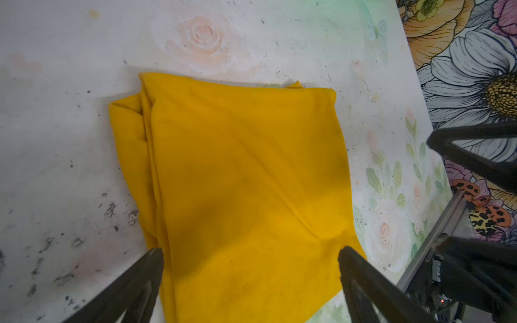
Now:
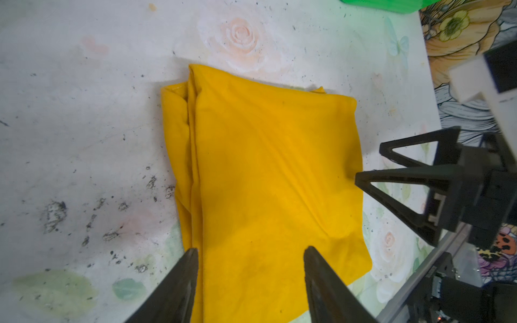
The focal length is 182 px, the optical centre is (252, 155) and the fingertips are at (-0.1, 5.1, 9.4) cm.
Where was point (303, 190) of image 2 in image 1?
[286, 195]
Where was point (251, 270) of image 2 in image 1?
[232, 293]
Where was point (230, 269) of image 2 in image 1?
[208, 296]
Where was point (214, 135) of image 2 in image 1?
[176, 149]
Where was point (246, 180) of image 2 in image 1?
[219, 193]
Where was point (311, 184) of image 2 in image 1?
[294, 187]
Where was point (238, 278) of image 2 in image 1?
[217, 305]
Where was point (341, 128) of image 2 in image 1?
[321, 122]
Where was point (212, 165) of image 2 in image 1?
[176, 183]
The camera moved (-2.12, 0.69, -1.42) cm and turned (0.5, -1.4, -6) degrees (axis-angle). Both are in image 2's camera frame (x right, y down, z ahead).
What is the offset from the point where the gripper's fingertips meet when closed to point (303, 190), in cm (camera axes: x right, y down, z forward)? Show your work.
Match in image 1: (286, 195)
Lens distortion: small
Corrected for the turn = (286, 195) rotated by (-0.5, 1.4, 6) degrees = (286, 200)
Parallax in x = 286 - 303 = -17 px
Pixels from centre = 286 - 252 = 34 px
Depth = (focal length * move right - pixels from centre * move ahead) / parallax = (182 * (-2.12) - 34 * (-1.42)) / (-17) = (-385.84 - (-48.28)) / (-17) = -337.56 / (-17) = 19.9 cm
Right of the camera: about 5.7 cm
Down from the camera: about 3.6 cm
From the fingertips = (right, down, depth) - fingertips = (5.7, 3.6, 19.9) - (-0.1, 5.1, 9.4) = (5.8, -1.5, 10.5) cm
Between the fingers? no
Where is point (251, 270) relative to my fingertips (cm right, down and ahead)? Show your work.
Match in image 1: (232, 293)
Lens distortion: small
Corrected for the turn = (232, 293) rotated by (-0.5, 1.4, 6) degrees = (222, 292)
Parallax in x = 222 - 251 = -29 px
Pixels from centre = 222 - 252 = -30 px
Depth = (focal length * move right - pixels from centre * move ahead) / parallax = (182 * (-2.12) - (-30) * (-1.42)) / (-29) = (-385.84 - 42.6) / (-29) = -428.44 / (-29) = 14.8 cm
Right of the camera: about -0.1 cm
Down from the camera: about 8.8 cm
From the fingertips = (right, down, depth) - fingertips = (-0.1, 8.8, 14.8) - (-0.1, 5.1, 9.4) = (0.0, 3.7, 5.4) cm
Between the fingers? no
